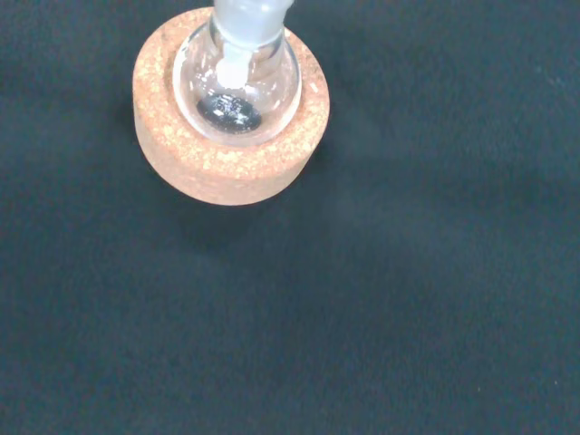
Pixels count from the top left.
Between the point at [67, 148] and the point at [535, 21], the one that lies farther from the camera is the point at [535, 21].
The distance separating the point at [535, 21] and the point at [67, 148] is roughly 25.7 cm.
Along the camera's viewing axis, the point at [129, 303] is 21.2 cm out.
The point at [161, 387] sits 20.5 cm from the camera.
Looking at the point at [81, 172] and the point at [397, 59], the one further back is the point at [397, 59].
